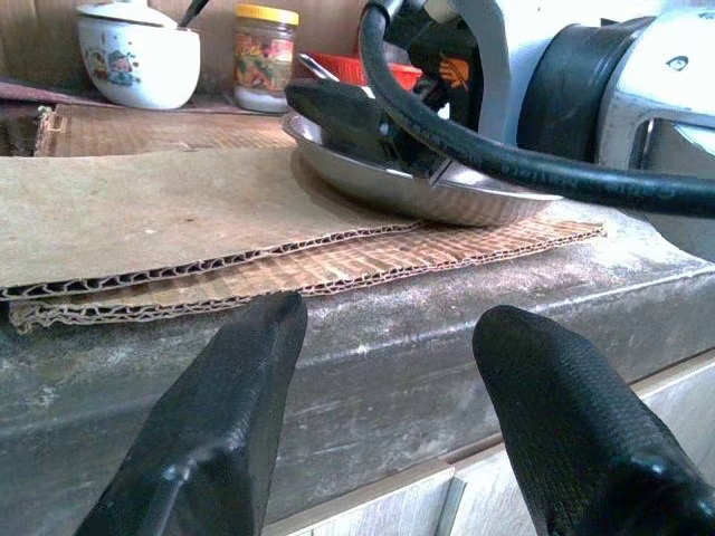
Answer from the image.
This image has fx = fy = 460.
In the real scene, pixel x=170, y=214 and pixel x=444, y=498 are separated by 192 mm, point to point.
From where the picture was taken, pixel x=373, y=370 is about 156 mm away.
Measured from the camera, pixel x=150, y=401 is 118 mm away.
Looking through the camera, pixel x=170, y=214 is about 199 mm away.
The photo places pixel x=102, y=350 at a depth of 128 mm.
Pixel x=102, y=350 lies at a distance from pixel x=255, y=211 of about 106 mm.
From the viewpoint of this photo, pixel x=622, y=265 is 260 mm away.
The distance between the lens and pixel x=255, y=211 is 219 mm.
